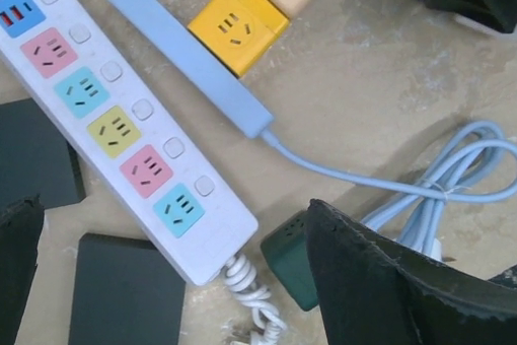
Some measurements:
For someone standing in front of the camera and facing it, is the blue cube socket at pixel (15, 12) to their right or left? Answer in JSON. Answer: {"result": "right"}
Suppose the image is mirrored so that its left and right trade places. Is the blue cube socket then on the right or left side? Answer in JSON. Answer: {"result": "right"}
